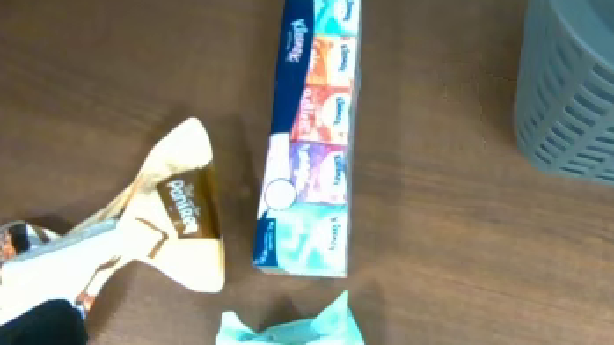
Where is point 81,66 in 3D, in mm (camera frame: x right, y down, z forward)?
(-220, -107, 605)

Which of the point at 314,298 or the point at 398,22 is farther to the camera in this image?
the point at 398,22

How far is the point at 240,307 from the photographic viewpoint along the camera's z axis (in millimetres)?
516

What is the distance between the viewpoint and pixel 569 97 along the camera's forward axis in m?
0.337

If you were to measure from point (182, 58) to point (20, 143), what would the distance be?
0.165 metres

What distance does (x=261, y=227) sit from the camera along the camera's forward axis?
48.1 cm

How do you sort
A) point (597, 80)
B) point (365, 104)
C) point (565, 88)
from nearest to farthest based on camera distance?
point (597, 80) → point (565, 88) → point (365, 104)

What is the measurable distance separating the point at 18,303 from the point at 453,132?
1.290 feet

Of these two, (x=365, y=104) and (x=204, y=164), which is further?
(x=365, y=104)

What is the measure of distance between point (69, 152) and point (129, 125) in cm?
5.7

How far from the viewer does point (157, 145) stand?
0.542 meters

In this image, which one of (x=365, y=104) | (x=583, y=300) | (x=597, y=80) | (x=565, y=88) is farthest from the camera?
(x=365, y=104)

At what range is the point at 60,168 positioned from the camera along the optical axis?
57.2 centimetres

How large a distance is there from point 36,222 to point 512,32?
0.494 meters

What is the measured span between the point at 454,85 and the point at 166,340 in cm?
35.2

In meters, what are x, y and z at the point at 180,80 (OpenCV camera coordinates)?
(-0.123, -0.093, 0.591)

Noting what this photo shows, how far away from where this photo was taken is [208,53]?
598mm

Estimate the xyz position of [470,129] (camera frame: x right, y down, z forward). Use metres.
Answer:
(0.162, -0.042, 0.547)

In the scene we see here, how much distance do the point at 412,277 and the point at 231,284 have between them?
0.519 ft

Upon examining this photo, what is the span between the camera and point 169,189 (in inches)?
20.29

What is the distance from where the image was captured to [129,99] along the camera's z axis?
58.8 centimetres

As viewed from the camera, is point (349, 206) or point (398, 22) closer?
point (349, 206)

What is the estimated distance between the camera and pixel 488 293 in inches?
19.59
